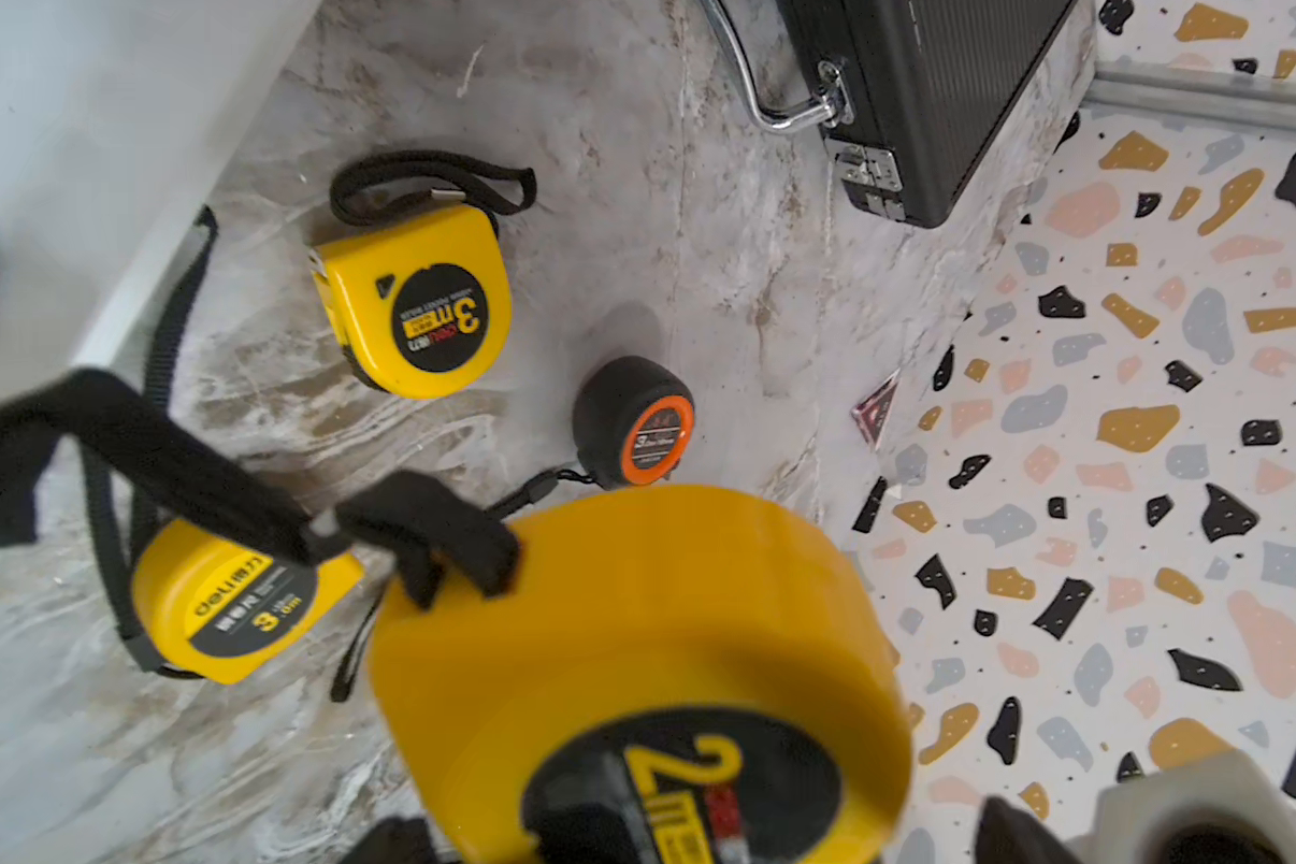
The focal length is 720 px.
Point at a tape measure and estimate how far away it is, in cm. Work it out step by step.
Pixel: (415, 294)
Edges: (391, 391), (436, 150)
Span in the image = sqrt((436 - 391)**2 + (391 - 150)**2) = 245 px
Physical span ~ 7.6 cm
Distance from the camera = focal length * physical span / span in the image = 720 * 7.6 / 245 = 22.3 cm
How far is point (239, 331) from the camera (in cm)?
22.4
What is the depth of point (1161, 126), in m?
0.680
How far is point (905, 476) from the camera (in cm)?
70.9
